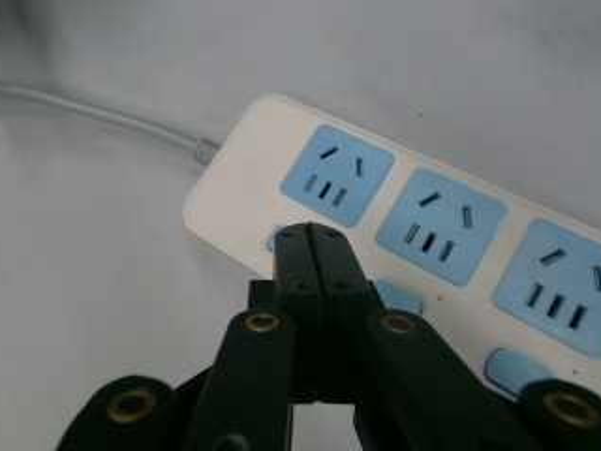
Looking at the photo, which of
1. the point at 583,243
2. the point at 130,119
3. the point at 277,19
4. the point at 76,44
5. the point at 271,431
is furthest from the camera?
the point at 76,44

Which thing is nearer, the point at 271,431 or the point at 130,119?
the point at 271,431

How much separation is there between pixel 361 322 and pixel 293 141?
0.356 feet

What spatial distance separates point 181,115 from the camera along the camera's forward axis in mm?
218

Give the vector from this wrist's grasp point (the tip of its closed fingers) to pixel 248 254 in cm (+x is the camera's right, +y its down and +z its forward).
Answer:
(-1.9, 0.5, 4.4)

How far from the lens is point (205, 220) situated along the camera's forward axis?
0.164 metres

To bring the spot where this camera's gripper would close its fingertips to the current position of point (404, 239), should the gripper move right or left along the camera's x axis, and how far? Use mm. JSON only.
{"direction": "right", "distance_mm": 38}

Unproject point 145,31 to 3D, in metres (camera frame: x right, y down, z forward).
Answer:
(-0.096, -0.120, 0.243)

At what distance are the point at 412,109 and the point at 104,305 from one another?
0.175m

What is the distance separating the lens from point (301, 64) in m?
0.215

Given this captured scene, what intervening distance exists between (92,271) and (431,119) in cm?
18.0

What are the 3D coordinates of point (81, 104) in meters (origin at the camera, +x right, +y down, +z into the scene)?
(-0.116, -0.064, 0.207)

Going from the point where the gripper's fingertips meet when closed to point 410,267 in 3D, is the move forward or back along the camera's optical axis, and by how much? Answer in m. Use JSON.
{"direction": "forward", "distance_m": 0.032}

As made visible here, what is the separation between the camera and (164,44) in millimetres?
237

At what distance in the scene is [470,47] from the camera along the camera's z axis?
0.200 m

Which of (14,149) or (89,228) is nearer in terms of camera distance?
(89,228)

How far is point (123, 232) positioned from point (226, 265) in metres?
0.060

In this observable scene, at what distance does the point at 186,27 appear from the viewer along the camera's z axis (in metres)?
0.238

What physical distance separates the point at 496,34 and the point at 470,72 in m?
0.024

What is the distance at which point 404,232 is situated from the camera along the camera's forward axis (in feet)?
0.488

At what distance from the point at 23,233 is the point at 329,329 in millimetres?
211

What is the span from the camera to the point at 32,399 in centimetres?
18.3

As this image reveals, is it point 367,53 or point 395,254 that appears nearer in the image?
point 395,254

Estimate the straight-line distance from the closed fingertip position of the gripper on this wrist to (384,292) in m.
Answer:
0.046

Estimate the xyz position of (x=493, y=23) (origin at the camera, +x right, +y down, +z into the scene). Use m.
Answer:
(0.091, -0.097, 0.203)

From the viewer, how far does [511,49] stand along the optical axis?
19.7cm

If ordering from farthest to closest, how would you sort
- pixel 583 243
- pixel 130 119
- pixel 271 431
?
1. pixel 130 119
2. pixel 583 243
3. pixel 271 431
